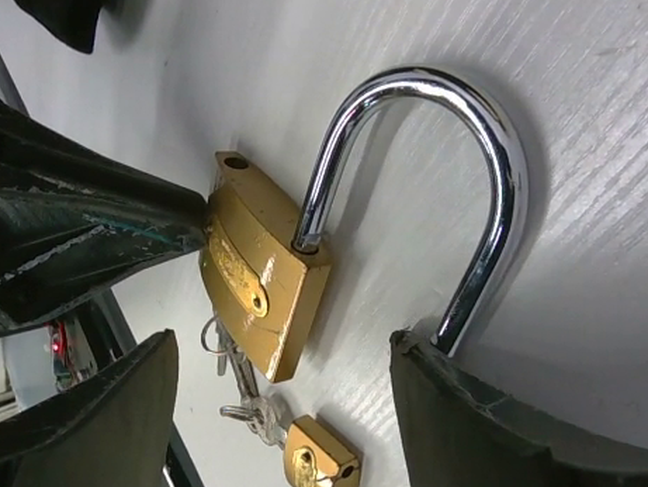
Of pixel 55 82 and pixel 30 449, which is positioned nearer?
pixel 30 449

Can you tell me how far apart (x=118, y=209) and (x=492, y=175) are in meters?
0.12

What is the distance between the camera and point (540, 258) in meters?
0.12

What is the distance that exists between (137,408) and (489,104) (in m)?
0.10

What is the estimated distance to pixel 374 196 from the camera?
150 millimetres

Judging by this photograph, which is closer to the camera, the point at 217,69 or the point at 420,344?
the point at 420,344

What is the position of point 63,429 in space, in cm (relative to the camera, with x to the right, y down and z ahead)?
(-3.9, 2.8, 7.8)

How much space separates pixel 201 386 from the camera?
26.5 cm

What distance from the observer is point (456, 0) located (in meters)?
0.12

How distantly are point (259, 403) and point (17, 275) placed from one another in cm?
10.2

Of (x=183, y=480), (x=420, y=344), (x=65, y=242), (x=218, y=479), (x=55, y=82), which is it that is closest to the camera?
(x=420, y=344)

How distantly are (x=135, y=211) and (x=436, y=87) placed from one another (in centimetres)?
11.2

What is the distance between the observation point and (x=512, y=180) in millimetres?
114

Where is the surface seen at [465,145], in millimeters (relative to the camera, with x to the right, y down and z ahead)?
(31, -22, 126)

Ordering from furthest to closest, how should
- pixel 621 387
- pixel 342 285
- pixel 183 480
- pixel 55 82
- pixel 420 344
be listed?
1. pixel 55 82
2. pixel 183 480
3. pixel 342 285
4. pixel 420 344
5. pixel 621 387

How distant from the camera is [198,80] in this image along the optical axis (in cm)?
21.2

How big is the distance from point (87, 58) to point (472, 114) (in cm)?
25.7

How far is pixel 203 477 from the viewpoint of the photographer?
288mm

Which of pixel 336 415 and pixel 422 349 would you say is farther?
pixel 336 415

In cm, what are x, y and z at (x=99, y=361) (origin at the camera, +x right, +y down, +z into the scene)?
(-15.9, 8.3, 37.4)

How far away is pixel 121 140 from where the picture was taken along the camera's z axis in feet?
0.94

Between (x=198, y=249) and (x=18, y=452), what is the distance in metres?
0.14

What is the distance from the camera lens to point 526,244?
0.12 metres
